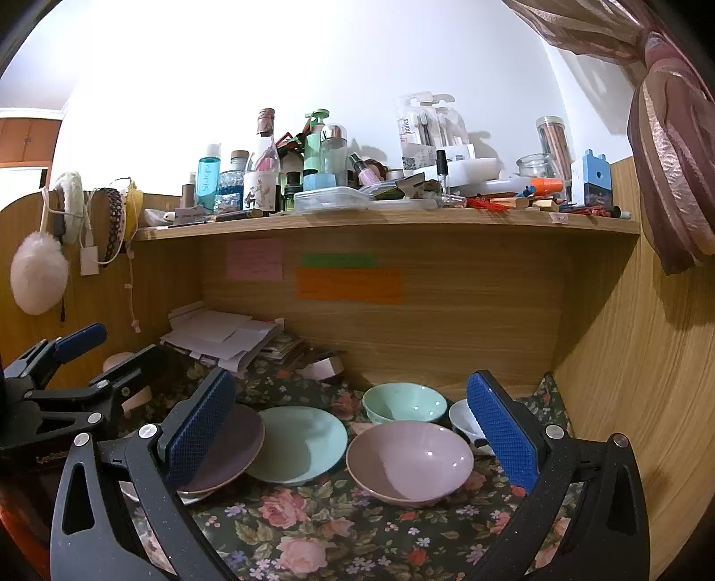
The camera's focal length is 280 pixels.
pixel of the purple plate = (x=228, y=452)
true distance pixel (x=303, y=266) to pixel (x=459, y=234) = 29.6cm
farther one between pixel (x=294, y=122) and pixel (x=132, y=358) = pixel (x=294, y=122)
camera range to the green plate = 38.6cm
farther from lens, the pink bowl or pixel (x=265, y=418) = pixel (x=265, y=418)
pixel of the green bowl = (x=404, y=402)
